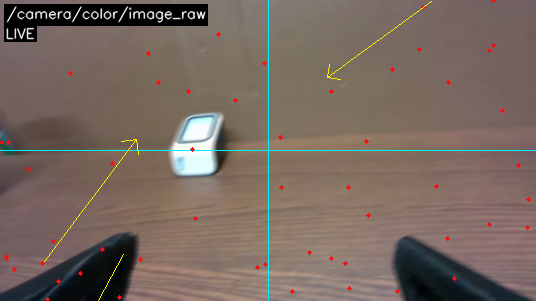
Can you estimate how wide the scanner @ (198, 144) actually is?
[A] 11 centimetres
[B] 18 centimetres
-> [A]
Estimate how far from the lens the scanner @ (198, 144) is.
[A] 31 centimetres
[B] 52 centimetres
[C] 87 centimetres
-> [B]
